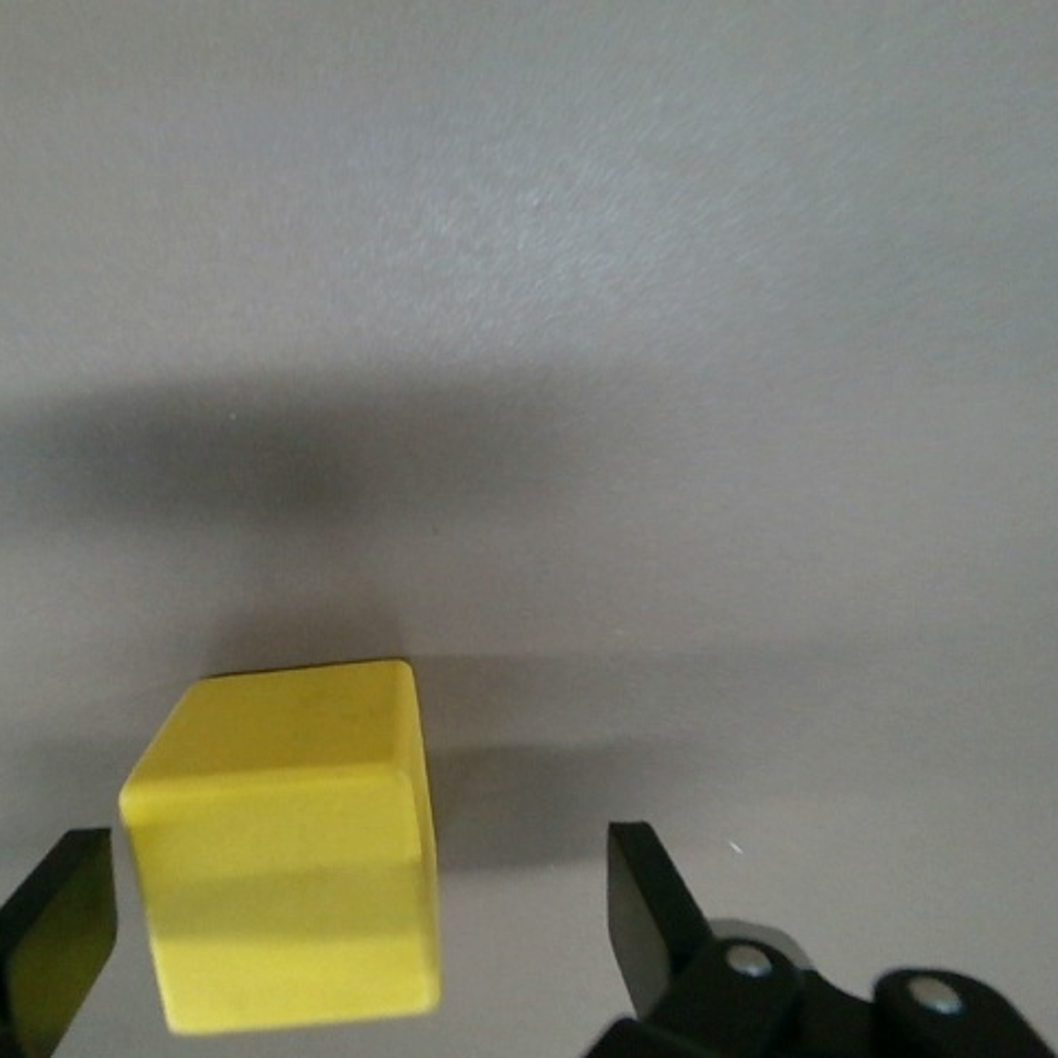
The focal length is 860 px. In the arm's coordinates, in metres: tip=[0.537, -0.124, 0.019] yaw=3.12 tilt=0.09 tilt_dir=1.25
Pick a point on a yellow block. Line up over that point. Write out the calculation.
Yellow block: pixel (294, 873)
Going straight down, the gripper lands at: (361, 842)
Gap right in the picture ~ -0.010 m
Gap up in the picture ~ 0.005 m (as if seen from straight overhead; perspective puts the point's pixel below the landing spot)
Picture right, in the arm's axes = (cos(yaw), sin(yaw)) = (cos(3.12), sin(3.12)) = (-1.000, 0.022)
Picture up, in the arm's axes = (-sin(yaw), cos(yaw)) = (-0.022, -1.000)
Move = gap right * picture right + gap up * picture up = -0.010 * (-1.000, 0.022) + 0.005 * (-0.022, -1.000) = (0.010, -0.005) m
Goal = tip + move = (0.537, -0.124) + (0.010, -0.005) = (0.547, -0.129) m
Distance to move = sqrt(0.010**2 + (-0.005)**2) = 0.011 m
Already lined up (within 0.02 m)? 0.011 < 0.02, so yes
